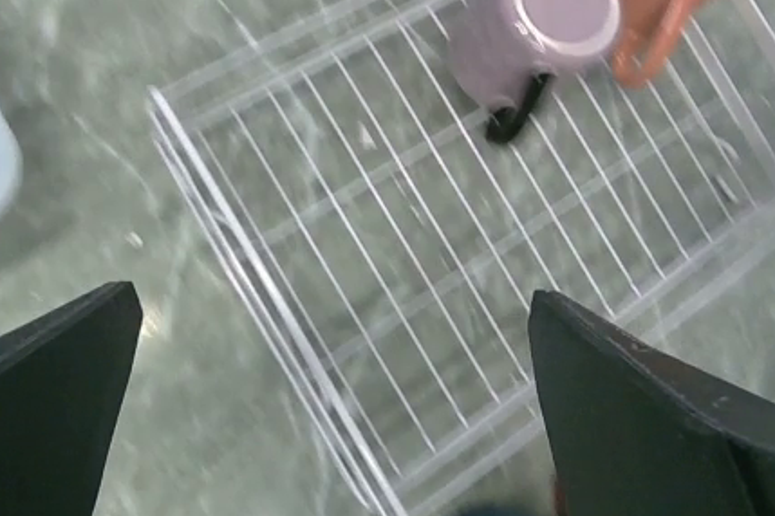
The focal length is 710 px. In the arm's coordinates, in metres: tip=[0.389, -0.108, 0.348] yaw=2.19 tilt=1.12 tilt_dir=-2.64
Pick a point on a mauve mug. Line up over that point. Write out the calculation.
Mauve mug: pixel (541, 20)
Where the gripper would land: (228, 353)
Offset right in the image ≈ 0.165 m
Offset up in the image ≈ 0.195 m
Image right, in the arm's axes = (cos(yaw), sin(yaw)) = (cos(2.19), sin(2.19)) = (-0.580, 0.814)
Image up, in the arm's axes = (-sin(yaw), cos(yaw)) = (-0.814, -0.580)
Move = offset right × image right + offset up × image up = 0.165 × (-0.580, 0.814) + 0.195 × (-0.814, -0.580) = (-0.254, 0.021) m
Target = tip + move = (0.389, -0.108) + (-0.254, 0.021) = (0.135, -0.087) m
Distance to move = √((-0.254)² + 0.021²) = 0.255 m
Lined up before moving (within 0.02 m)? 0.255 ≥ 0.02, so no
